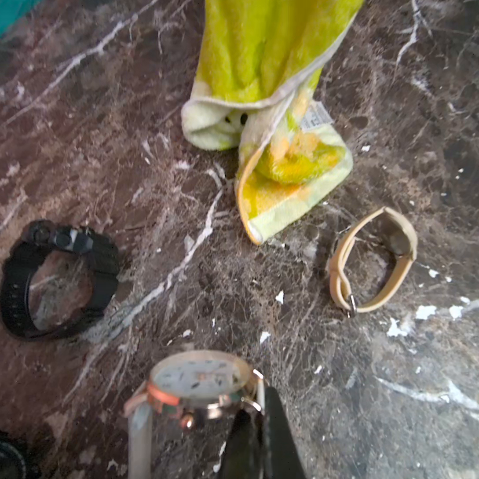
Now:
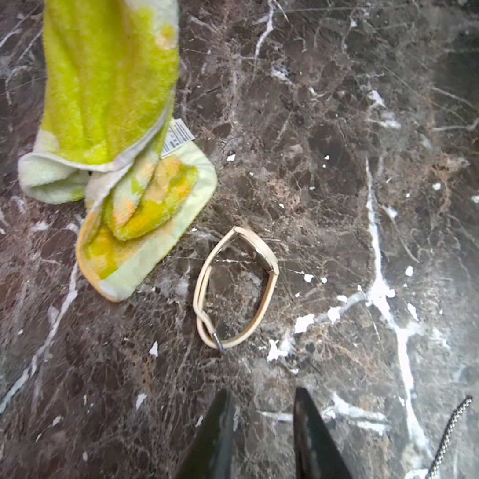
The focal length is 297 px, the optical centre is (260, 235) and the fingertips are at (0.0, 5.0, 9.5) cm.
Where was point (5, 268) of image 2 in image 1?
[148, 193]
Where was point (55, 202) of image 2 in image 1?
[204, 147]
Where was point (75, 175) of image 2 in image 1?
[226, 122]
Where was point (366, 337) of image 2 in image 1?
out of view
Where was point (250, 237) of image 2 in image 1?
[400, 218]
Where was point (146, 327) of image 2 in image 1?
[274, 276]
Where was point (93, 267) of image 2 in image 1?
[243, 204]
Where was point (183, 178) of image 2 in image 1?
[332, 150]
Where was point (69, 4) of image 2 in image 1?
out of view
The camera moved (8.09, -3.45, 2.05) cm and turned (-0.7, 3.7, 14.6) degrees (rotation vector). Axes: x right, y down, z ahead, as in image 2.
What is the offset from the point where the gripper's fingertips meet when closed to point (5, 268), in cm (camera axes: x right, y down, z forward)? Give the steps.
In image 1: (148, 193)
Lens distortion: small
With the camera's turn undone = (148, 193) rotated by (0.7, -3.7, -14.6) degrees = (118, 221)
Parallax in x = 118 − 5 = 113 px
Pixels from centre = 118 − 260 = -142 px
Depth = (focal length × move right − pixels from centre × move ahead) / parallax = (297 × 8.09 − (-142) × 2.05) / 113 = (2402.73 − (-291.1)) / 113 = 2693.83 / 113 = 23.8 cm
Right of the camera ≈ -20.6 cm
Down from the camera ≈ 2.5 cm
From the fingertips = (right, down, depth) − fingertips = (-20.6, 2.5, 23.8) − (0.0, 5.0, 9.5) = (-20.6, -2.5, 14.3) cm
Between the fingers? no
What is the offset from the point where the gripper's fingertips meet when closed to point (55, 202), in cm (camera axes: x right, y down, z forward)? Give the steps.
In image 1: (204, 147)
Lens distortion: small
With the camera's turn undone = (204, 147) rotated by (0.7, -3.7, -14.6) degrees = (162, 161)
Parallax in x = 162 − 55 = 107 px
Pixels from centre = 162 − 260 = -98 px
Depth = (focal length × move right − pixels from centre × move ahead) / parallax = (297 × 8.09 − (-98) × 2.05) / 107 = (2402.73 − (-200.9)) / 107 = 2603.63 / 107 = 24.3 cm
Right of the camera = (x − centre x) × depth / focal length = (55 − 260) × 24.3 / 297 = -16.8 cm
Down from the camera = (y − centre y) × depth / focal length = (202 − 235) × 24.3 / 297 = -2.7 cm
From the fingertips = (right, down, depth) − fingertips = (-16.8, -2.7, 24.3) − (0.0, 5.0, 9.5) = (-16.8, -7.7, 14.8) cm
Between the fingers? no
